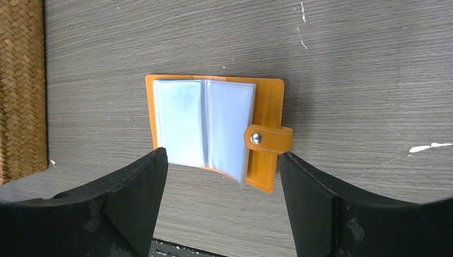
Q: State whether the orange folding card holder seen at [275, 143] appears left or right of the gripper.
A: Right.
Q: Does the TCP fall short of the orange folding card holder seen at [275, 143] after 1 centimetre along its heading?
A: Yes.
